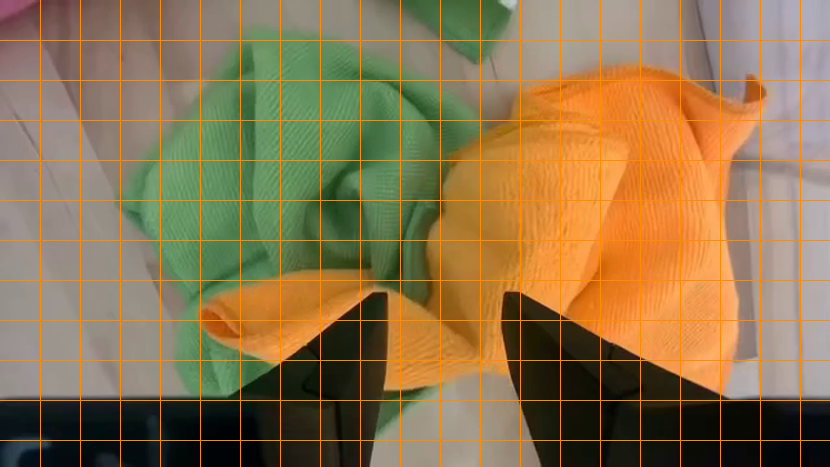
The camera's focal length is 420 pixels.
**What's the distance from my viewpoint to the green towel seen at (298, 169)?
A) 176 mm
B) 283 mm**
A)

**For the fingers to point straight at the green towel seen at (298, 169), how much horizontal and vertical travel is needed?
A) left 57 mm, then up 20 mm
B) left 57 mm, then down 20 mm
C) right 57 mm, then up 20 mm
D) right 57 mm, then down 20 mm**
A)

